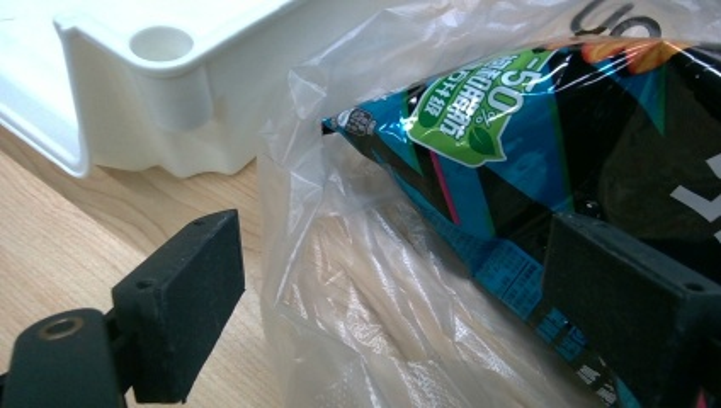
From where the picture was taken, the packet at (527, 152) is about 0.124 m away.
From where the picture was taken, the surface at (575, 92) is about 0.111 m away.
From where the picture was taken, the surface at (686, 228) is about 0.103 m away.
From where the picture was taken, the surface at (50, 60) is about 0.187 m away.
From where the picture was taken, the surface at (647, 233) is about 0.112 m away.
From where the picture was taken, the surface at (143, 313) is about 0.061 m away.
